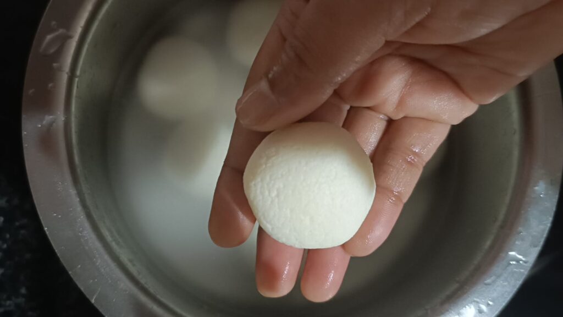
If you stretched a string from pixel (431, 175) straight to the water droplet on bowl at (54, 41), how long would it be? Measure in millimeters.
191

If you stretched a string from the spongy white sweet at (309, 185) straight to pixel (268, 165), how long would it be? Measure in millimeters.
18

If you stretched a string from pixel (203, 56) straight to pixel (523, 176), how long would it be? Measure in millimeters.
170

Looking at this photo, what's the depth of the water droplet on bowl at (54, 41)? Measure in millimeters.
259

